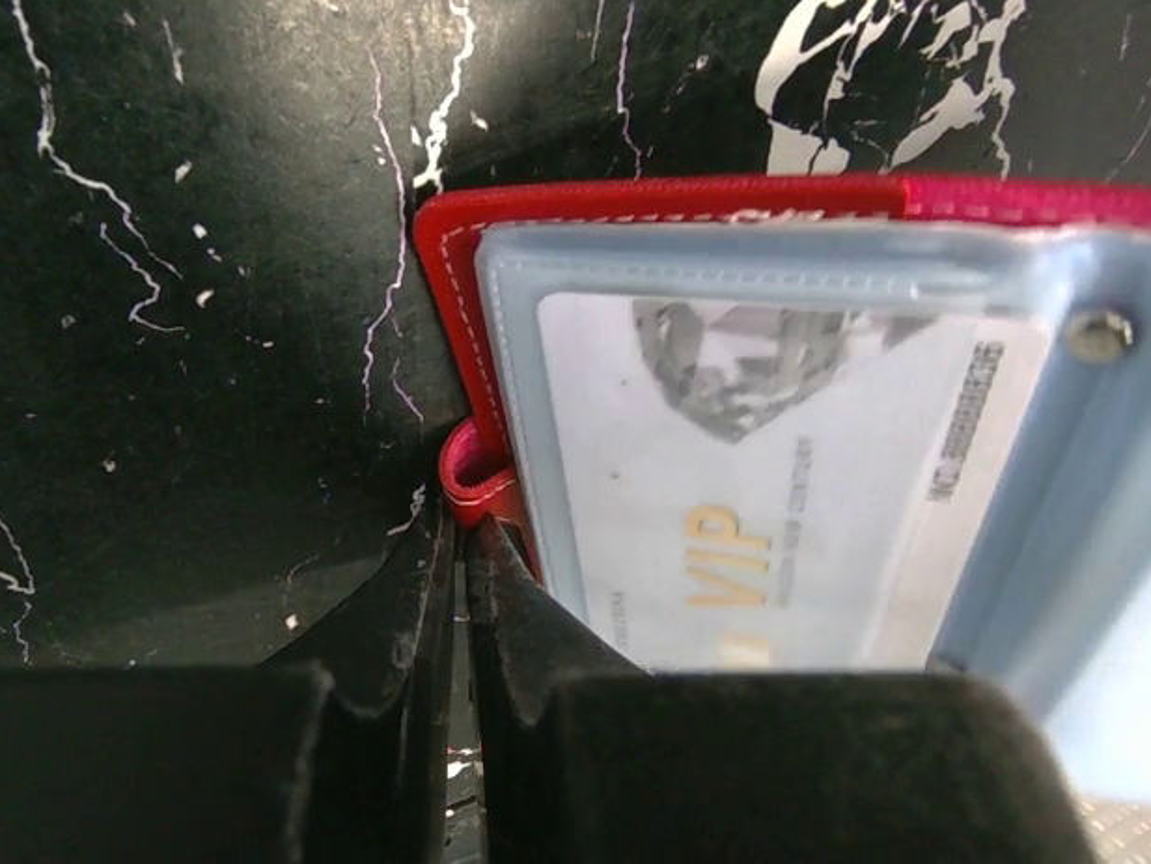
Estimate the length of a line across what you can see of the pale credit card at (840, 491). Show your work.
Real span ≈ 5.8 cm
Edges: (566, 477), (989, 500)
Span in pixels = √((989 - 566)² + (500 - 477)²) = 424 px
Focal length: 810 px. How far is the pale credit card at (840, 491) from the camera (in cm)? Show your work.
Depth = focal length · real span / span in pixels = 810 · 5.8 / 424 = 11.1 cm
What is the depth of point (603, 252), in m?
0.102
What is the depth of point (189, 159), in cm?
9.0
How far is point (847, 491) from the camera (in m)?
0.112
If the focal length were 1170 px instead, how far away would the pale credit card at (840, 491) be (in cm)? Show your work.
Depth = focal length · real span / span in pixels = 1170 · 5.8 / 424 = 16.0 cm
